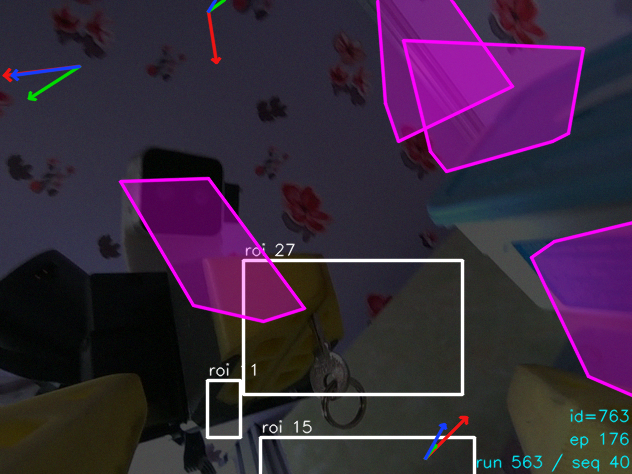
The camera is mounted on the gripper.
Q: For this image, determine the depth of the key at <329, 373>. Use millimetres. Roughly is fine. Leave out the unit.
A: 118
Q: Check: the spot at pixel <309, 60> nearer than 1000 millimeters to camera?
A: yes
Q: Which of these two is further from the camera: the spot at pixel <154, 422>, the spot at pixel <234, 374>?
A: spot at pixel <154, 422>
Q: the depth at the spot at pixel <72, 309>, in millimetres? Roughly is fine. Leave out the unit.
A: 205
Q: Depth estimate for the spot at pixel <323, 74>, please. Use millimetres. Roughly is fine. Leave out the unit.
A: 737
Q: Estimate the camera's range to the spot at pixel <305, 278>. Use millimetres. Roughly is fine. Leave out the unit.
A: 120
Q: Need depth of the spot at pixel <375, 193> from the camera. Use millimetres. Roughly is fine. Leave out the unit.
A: 774
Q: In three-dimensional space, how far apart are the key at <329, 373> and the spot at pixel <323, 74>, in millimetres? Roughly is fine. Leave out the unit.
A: 714
